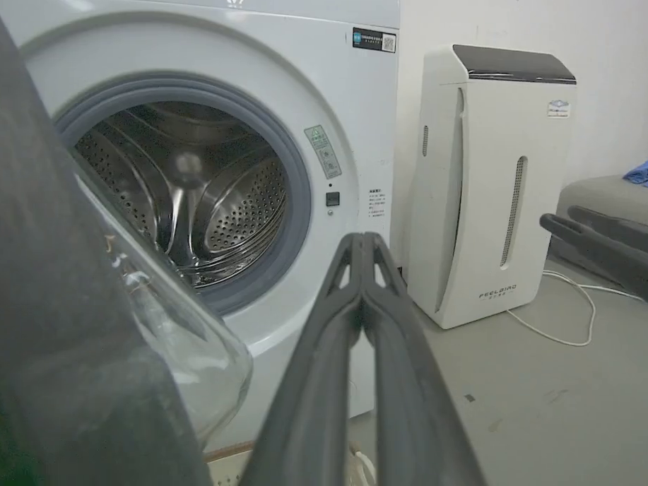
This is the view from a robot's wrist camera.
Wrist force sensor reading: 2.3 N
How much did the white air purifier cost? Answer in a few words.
The photo can't tell.
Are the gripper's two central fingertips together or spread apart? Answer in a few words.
They are together.
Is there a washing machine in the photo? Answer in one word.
Yes
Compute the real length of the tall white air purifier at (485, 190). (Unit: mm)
745 mm
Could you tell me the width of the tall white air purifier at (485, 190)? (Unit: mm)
415 mm
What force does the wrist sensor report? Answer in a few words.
2.3 N
